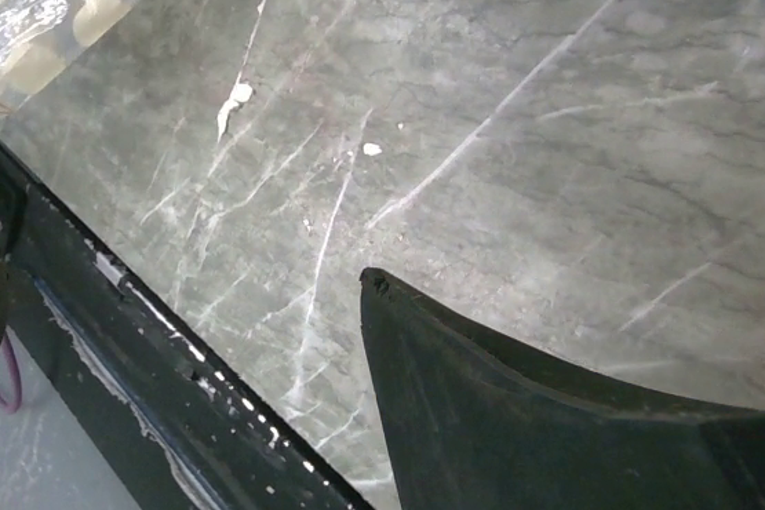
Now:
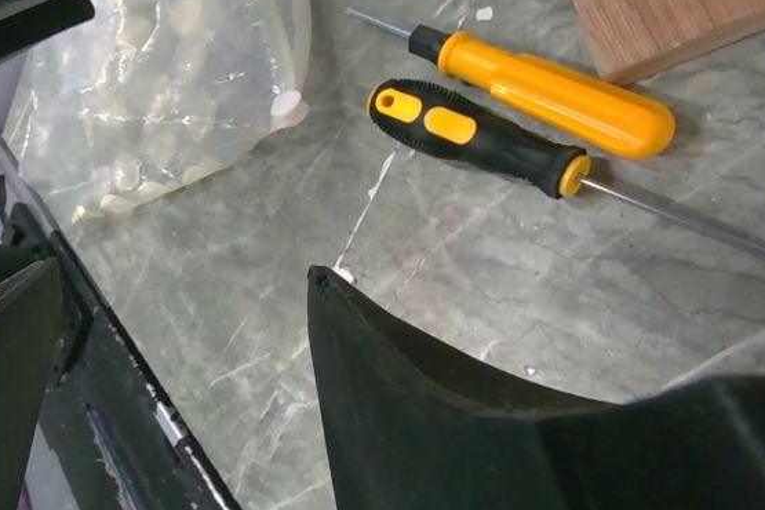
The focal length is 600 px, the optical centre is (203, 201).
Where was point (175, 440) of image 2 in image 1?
[117, 280]
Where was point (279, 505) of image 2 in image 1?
[212, 305]
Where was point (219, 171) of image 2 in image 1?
[121, 21]
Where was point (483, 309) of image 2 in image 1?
[360, 85]
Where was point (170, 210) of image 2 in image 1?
[83, 73]
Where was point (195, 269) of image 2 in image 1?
[113, 122]
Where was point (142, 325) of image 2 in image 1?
[73, 189]
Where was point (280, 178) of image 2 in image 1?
[179, 16]
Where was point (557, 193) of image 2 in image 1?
out of view
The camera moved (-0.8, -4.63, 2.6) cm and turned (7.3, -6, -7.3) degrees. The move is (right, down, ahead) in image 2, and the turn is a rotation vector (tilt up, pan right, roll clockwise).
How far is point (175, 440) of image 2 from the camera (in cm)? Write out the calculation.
Match in image 1: (117, 280)
Lens distortion: small
Without the rotation = (117, 280) rotated by (-7.3, 6, 7.3) degrees = (165, 350)
Parallax in y = 350 - 440 = -90 px
Pixels from centre = 350 - 201 = 149 px
Depth = (focal length × move down - pixels from centre × move ahead) / parallax = (600 × (-4.63) - 149 × 2.6) / (-90) = (-2778 - 387.4) / (-90) = -3165.4 / (-90) = 35.2 cm
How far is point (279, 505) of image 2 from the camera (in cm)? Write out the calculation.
Match in image 1: (212, 305)
Lens distortion: small
Without the rotation = (212, 305) rotated by (-7.3, 6, 7.3) degrees = (258, 391)
Parallax in y = 391 - 505 = -114 px
Pixels from centre = 391 - 201 = 190 px
Depth = (focal length × move down - pixels from centre × move ahead) / parallax = (600 × (-4.63) - 190 × 2.6) / (-114) = (-2778 - 494) / (-114) = -3272 / (-114) = 28.7 cm
